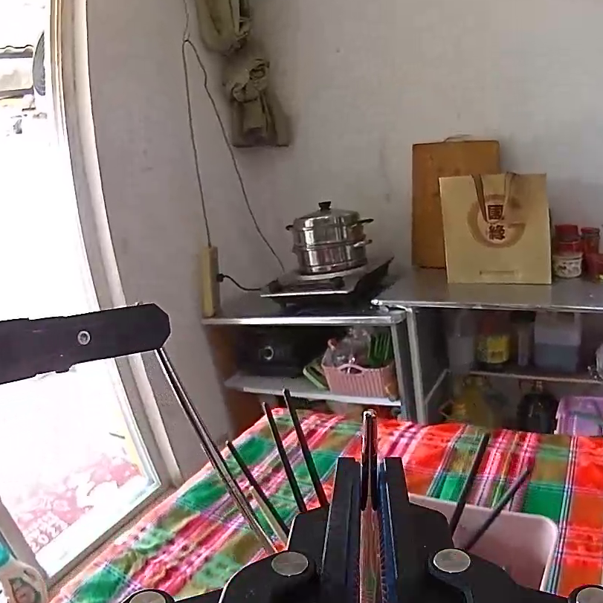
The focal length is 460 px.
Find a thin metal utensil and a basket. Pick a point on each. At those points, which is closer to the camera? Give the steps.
Thin metal utensil: at (525, 473), depth ~ 50.4 cm
Basket: at (348, 379), depth ~ 137.5 cm
Comparison: 50.4 < 137.5
Closer to the camera: thin metal utensil
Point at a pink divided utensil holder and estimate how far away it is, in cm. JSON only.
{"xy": [521, 540], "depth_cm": 27.7}
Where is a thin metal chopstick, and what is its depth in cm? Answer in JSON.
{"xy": [484, 443], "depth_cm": 54.6}
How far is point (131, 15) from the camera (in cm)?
103.0
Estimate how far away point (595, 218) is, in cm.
131.9
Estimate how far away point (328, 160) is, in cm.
162.8
